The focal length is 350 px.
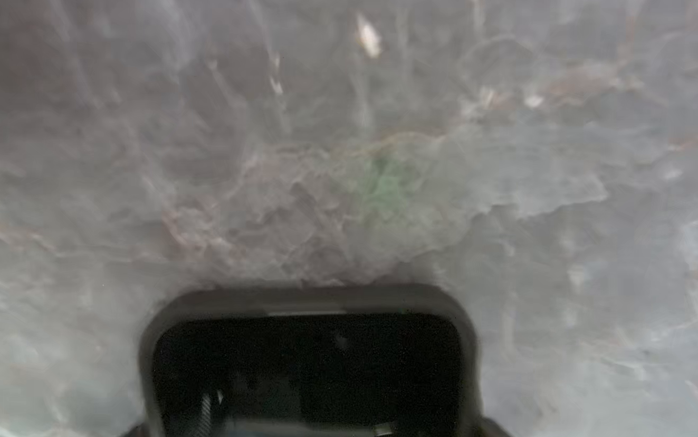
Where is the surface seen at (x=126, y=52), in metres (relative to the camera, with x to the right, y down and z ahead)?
(-0.043, -0.030, 0.066)

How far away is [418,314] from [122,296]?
0.224ft

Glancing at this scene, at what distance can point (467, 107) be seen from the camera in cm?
7.6

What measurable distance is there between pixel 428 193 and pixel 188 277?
5.7 cm

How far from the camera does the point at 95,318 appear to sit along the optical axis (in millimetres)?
77

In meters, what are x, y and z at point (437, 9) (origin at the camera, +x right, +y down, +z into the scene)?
(0.016, -0.036, 0.072)

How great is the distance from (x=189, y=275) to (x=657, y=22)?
0.106 m

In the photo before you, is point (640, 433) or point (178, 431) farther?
point (640, 433)

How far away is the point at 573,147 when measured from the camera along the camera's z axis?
0.081 metres

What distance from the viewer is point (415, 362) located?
8.4 cm

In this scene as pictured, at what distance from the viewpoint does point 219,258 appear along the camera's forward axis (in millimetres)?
77

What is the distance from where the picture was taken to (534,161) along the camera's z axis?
8.1cm

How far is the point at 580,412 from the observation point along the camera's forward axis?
98 mm

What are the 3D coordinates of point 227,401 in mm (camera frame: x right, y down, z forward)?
(-30, 42, 81)

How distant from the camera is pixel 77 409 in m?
0.081

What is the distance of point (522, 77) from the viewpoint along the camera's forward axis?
76 millimetres

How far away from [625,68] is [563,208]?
0.027 metres

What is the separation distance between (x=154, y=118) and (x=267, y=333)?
0.162ft

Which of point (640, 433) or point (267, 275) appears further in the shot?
point (640, 433)

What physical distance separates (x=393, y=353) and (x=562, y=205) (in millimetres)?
48

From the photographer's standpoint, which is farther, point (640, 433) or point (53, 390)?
point (640, 433)
